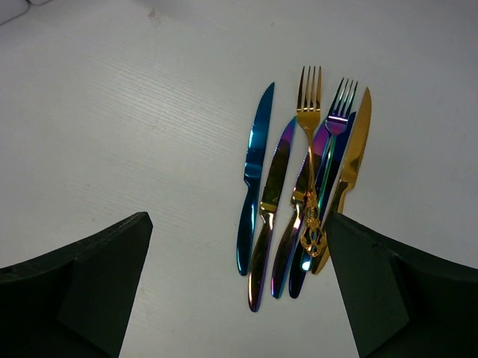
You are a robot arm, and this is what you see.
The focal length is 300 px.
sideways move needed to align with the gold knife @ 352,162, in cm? 12.7 cm right, roughly.
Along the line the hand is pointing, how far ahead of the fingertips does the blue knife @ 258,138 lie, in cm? That'd be 16.5 cm.
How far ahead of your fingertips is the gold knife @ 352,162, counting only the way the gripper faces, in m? Roughly 0.143 m.
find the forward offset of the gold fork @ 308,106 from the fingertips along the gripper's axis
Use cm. About 19.6 cm.
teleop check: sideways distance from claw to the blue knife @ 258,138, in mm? Just about 23 mm right.
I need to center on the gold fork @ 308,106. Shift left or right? Going by the photo, right.
